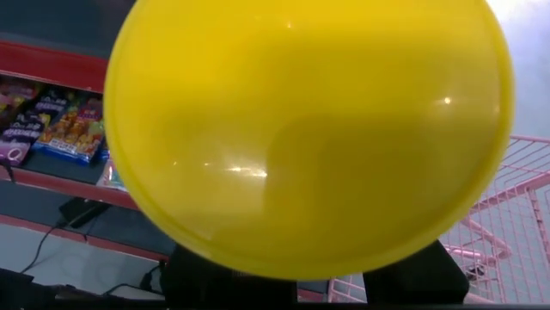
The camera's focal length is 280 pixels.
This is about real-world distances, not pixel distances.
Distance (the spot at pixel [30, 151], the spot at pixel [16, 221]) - 51.3 centimetres.
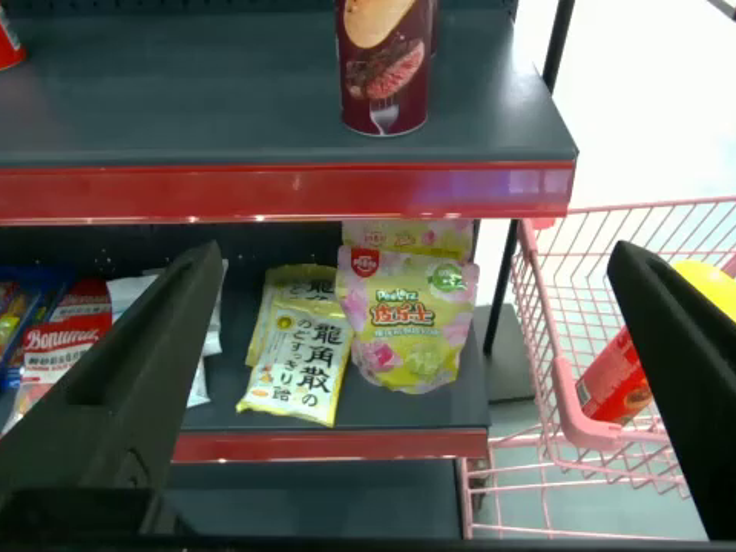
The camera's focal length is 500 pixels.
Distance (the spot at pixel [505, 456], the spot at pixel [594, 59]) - 223.0 centimetres.
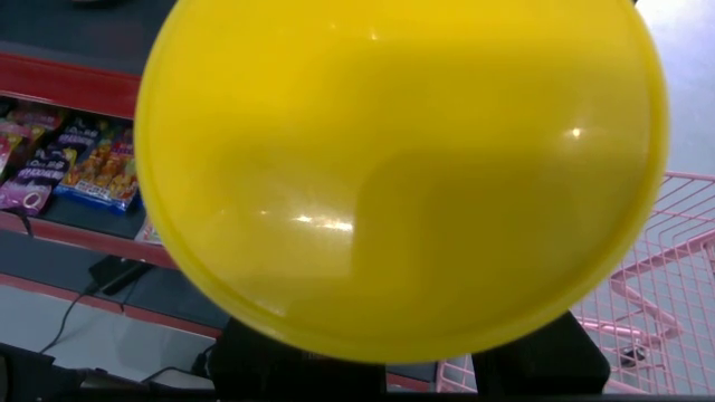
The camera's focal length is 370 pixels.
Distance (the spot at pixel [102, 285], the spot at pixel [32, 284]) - 21.2 centimetres.
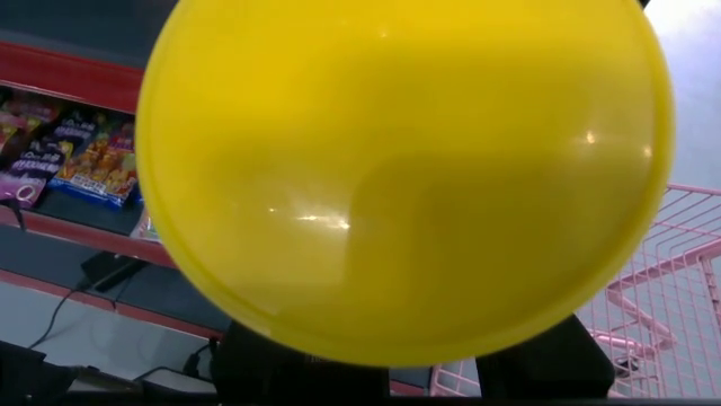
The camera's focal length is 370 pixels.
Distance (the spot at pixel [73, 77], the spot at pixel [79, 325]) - 103.7 centimetres.
